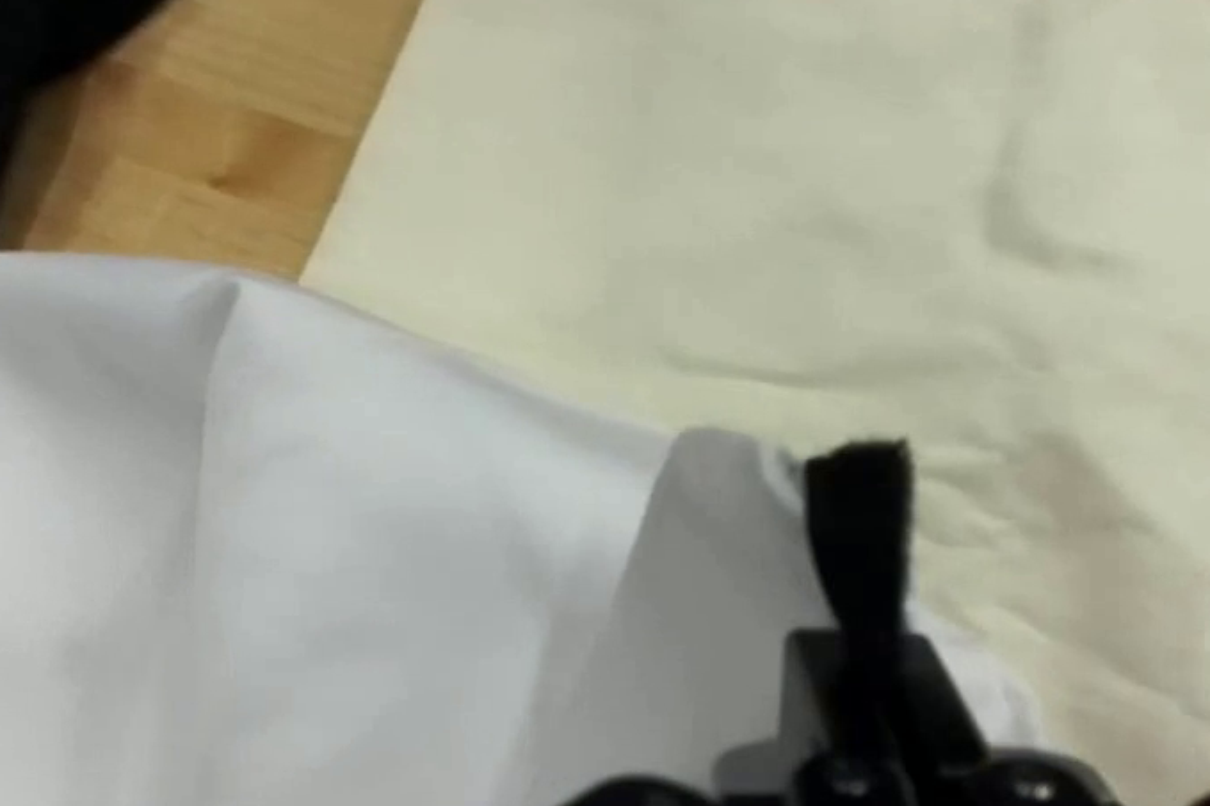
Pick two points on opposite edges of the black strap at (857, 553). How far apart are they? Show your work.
Actual size ≈ 1.1 cm
Edges: (812, 553), (908, 553)
Apparent size = 908 - 812 = 96 px
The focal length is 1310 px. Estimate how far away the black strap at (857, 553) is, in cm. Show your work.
Depth = focal length * actual size / apparent size = 1310 * 1.1 / 96 = 15.0 cm
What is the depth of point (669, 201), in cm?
33.3
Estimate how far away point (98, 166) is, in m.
0.332
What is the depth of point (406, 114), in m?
0.338
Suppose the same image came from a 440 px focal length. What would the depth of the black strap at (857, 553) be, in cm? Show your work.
Depth = focal length * actual size / apparent size = 440 * 1.1 / 96 = 5.0 cm
